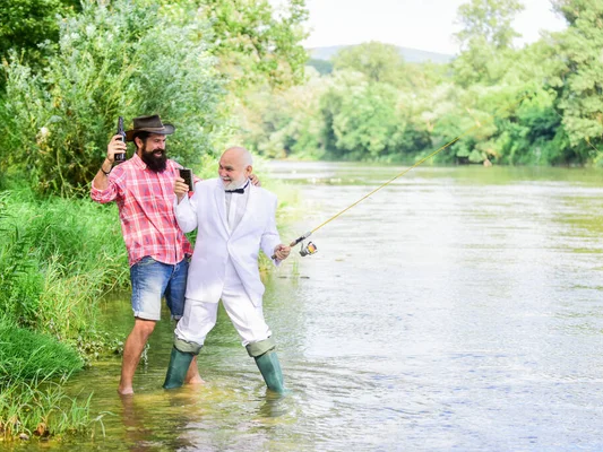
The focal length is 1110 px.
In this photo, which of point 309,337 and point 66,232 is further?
point 66,232

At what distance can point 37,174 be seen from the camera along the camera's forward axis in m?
14.6

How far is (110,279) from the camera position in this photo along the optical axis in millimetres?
12026

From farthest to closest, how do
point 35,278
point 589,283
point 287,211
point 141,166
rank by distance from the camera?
1. point 287,211
2. point 589,283
3. point 35,278
4. point 141,166

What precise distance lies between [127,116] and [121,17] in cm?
162

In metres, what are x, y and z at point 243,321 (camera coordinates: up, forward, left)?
(-0.63, 7.28, 0.38)

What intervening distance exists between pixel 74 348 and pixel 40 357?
2.46ft

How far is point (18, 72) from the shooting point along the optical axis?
15.0m

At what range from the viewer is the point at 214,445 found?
620 cm

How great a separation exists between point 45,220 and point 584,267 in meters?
7.72

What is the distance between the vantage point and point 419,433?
6.54 meters

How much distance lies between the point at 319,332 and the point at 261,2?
1882 centimetres

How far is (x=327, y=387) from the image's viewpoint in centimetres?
778

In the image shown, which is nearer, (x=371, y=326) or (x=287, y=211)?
(x=371, y=326)

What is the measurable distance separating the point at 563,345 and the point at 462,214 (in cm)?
1767

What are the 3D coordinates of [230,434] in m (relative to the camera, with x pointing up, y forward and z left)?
(-1.21, 6.46, 0.41)

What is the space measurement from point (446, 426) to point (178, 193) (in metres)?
2.26

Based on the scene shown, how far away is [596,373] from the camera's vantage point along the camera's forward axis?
8.25m

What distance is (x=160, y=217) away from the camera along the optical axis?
7411 millimetres

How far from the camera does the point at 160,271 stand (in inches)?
288

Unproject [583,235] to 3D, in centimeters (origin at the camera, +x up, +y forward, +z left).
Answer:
(-18, 2092, -531)

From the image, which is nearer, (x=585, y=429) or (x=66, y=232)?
(x=585, y=429)

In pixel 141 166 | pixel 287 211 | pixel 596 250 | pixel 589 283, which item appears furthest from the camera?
pixel 287 211
